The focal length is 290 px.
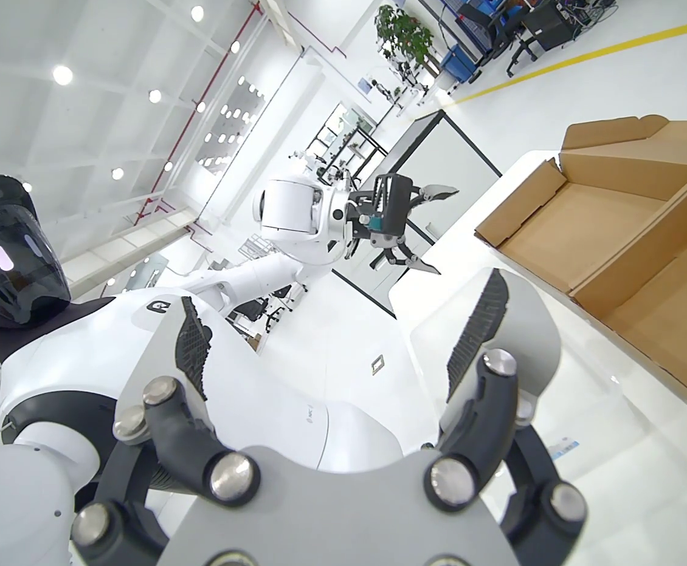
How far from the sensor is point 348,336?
9.776ft

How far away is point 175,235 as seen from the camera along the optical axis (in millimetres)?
5894

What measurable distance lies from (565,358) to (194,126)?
22.687 feet

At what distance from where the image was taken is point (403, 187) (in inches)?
12.52

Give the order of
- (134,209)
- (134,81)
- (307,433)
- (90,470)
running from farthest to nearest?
1. (134,209)
2. (134,81)
3. (307,433)
4. (90,470)

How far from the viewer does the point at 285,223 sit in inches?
17.00

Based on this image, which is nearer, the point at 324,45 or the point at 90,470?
the point at 90,470

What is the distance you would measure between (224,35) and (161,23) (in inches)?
59.06

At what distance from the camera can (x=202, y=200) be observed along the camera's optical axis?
606.1 cm

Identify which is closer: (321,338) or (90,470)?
(90,470)

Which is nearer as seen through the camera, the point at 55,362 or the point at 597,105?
the point at 55,362

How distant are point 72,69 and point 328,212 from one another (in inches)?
188.64

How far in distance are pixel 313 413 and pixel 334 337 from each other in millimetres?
2754

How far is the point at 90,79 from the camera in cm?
339.6

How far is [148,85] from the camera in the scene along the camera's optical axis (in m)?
4.247

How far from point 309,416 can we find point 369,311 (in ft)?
7.843

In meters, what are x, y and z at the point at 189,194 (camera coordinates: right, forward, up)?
(-3.224, 6.025, 1.829)

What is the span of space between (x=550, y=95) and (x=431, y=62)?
8.175 feet

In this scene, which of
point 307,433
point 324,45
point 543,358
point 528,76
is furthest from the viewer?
point 324,45

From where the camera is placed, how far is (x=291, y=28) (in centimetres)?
508.5

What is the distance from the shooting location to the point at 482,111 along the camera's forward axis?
3.406m

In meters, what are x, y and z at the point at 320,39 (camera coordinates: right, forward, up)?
(-0.454, 5.261, 4.532)

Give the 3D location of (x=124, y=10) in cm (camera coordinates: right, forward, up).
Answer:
(-259.9, 318.0, 324.2)
